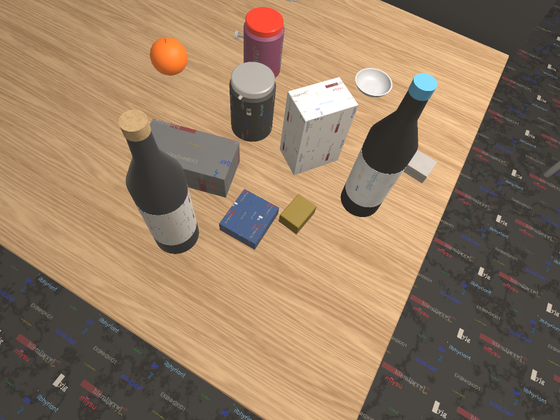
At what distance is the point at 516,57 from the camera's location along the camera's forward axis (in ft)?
6.887

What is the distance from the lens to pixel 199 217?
0.693m

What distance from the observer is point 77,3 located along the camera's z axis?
0.925m

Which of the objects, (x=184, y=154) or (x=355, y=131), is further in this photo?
(x=355, y=131)

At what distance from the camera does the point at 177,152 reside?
0.675 meters

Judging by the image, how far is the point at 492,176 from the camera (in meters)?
1.716

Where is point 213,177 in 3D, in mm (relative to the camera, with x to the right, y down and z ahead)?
(-115, -56, 661)

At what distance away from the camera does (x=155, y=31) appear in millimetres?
903

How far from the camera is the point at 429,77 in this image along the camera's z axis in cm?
47.5

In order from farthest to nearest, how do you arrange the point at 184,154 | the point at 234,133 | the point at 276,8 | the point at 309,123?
1. the point at 276,8
2. the point at 234,133
3. the point at 184,154
4. the point at 309,123

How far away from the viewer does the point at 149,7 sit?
939mm

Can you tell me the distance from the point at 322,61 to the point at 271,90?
0.939 ft

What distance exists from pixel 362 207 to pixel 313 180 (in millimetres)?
117

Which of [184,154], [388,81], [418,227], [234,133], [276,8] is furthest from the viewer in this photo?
[276,8]

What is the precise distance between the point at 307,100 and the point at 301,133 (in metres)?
0.054

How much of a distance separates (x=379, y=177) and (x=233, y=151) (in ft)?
0.855

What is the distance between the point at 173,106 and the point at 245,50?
0.191 meters

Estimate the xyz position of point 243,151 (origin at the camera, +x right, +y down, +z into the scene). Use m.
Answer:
(-0.072, -0.117, 0.767)

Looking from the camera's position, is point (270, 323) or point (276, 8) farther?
point (276, 8)

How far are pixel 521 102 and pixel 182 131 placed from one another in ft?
6.303

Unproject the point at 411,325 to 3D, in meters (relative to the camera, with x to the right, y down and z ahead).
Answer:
(0.473, 0.415, 1.380)

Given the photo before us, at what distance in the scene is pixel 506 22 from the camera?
91.3cm

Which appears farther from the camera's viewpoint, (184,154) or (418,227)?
(418,227)
